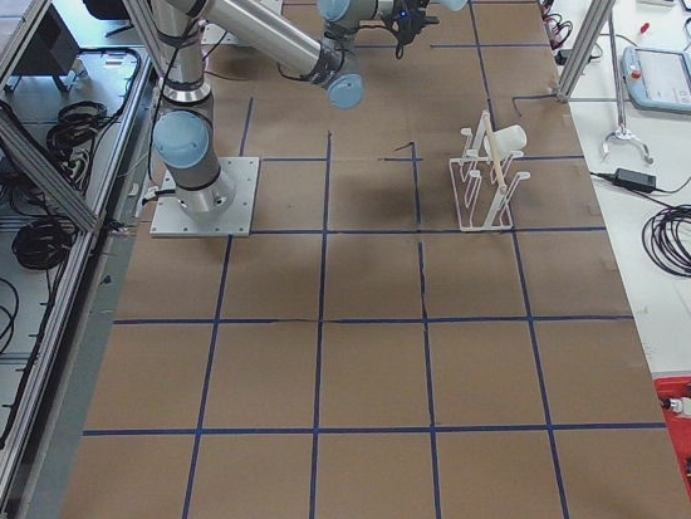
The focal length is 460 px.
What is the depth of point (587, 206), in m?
1.208
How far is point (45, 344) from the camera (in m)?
1.716
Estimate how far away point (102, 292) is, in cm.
197.9
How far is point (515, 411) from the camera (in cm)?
95.7
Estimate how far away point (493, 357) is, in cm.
101.3
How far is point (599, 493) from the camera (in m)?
0.882
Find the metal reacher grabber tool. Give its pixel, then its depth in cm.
(622, 132), 141.7 cm
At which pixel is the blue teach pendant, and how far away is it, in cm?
(655, 79), 152.1 cm
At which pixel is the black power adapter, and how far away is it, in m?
(645, 182), 1.323 m
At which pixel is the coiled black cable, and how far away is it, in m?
(682, 240), 1.231 m
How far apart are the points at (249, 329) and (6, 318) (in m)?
1.327
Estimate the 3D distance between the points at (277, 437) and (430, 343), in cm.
37.8
